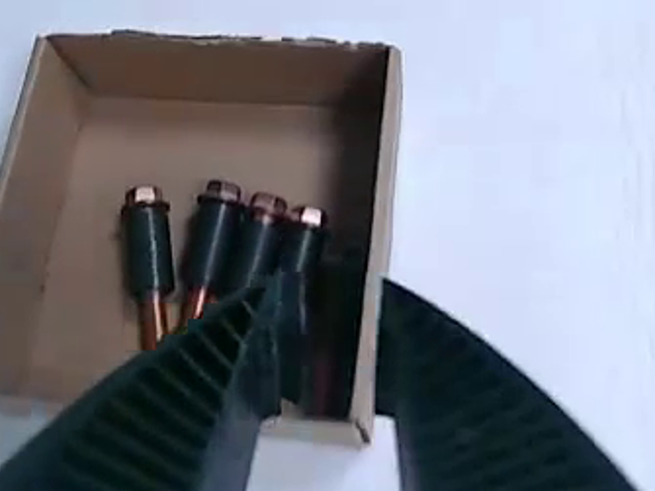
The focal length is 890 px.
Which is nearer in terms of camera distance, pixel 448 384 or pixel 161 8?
pixel 448 384

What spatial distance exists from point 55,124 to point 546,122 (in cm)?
20.9

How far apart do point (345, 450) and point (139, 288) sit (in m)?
0.105

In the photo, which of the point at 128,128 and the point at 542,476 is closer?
the point at 542,476

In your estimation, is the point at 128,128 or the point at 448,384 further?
the point at 128,128

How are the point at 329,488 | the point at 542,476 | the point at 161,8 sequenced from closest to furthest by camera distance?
the point at 542,476
the point at 329,488
the point at 161,8

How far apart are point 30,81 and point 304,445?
180 millimetres

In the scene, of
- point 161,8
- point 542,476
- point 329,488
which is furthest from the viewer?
point 161,8

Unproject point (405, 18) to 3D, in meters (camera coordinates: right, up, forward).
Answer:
(0.036, 0.104, 0.400)

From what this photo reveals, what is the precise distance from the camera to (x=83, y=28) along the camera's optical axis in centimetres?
41.7

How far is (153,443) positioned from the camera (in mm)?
100

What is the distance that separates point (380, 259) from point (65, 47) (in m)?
0.157

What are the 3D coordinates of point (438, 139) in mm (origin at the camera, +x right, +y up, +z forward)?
(48, 46, 381)

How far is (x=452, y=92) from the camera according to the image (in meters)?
0.387

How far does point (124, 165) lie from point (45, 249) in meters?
0.049

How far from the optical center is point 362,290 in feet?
1.165

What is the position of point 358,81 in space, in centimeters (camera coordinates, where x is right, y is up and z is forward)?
(1.3, 6.8, 36.3)

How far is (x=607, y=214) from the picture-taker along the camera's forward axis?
1.192 feet

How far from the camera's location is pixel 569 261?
35.9 centimetres

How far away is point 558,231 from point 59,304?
0.210 meters

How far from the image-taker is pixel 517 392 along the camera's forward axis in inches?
4.34

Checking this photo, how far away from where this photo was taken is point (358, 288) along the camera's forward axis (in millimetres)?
357

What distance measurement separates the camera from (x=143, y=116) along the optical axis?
15.63 inches
